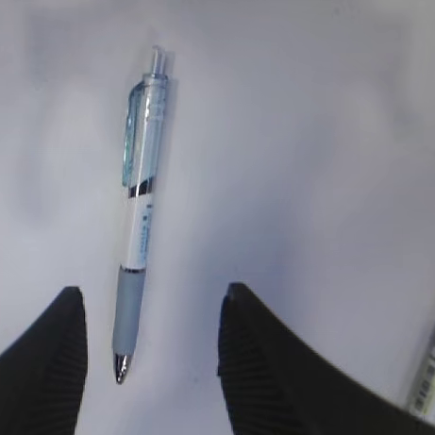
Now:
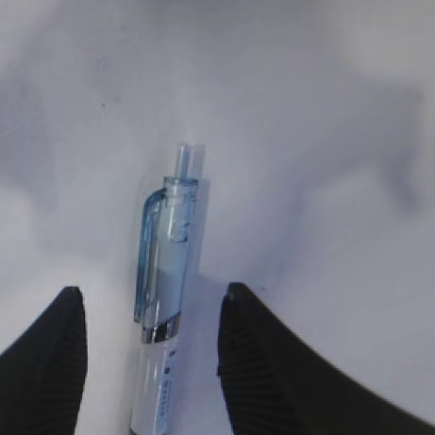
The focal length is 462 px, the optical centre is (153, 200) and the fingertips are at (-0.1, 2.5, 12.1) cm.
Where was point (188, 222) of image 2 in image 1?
[160, 105]
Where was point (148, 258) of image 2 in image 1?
[132, 138]
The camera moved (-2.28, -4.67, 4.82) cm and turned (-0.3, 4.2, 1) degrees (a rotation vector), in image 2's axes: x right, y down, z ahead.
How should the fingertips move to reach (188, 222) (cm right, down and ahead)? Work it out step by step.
In image 1: (160, 105)
Lens distortion: small
With the camera's turn undone = (160, 105) rotated by (0.3, -4.2, -1) degrees = (124, 102)
Parallax in y = 102 - 222 = -120 px
Pixels from centre = 102 - 200 = -98 px
Depth = (focal length * move down - pixels from centre * move ahead) / parallax = (462 * (-4.67) - (-98) * 4.82) / (-120) = (-2157.54 - (-472.36)) / (-120) = -1685.18 / (-120) = 14.0 cm
Right of the camera = (x - centre x) * depth / focal length = (188 - 153) * 14.0 / 462 = 1.1 cm
Down from the camera = (y - centre y) * depth / focal length = (222 - 200) * 14.0 / 462 = 0.7 cm
Offset = (right, down, depth) - fingertips = (1.1, 0.7, 14.0) - (-0.1, 2.5, 12.1) = (1.2, -1.8, 1.9) cm
Between the fingers? no
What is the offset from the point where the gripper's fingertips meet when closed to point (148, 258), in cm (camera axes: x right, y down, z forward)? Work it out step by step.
In image 1: (132, 138)
Lens distortion: small
With the camera's turn undone = (132, 138) rotated by (0.3, -4.2, -1) degrees = (97, 136)
Parallax in y = 136 - 258 = -122 px
Pixels from centre = 136 - 200 = -64 px
Depth = (focal length * move down - pixels from centre * move ahead) / parallax = (462 * (-4.67) - (-64) * 4.82) / (-122) = (-2157.54 - (-308.48)) / (-122) = -1849.06 / (-122) = 15.2 cm
Right of the camera = (x - centre x) * depth / focal length = (148 - 153) * 15.2 / 462 = -0.2 cm
Down from the camera = (y - centre y) * depth / focal length = (258 - 200) * 15.2 / 462 = 1.9 cm
Offset = (right, down, depth) - fingertips = (-0.2, 1.9, 15.2) - (-0.1, 2.5, 12.1) = (-0.1, -0.6, 3.1) cm
Between the fingers? no
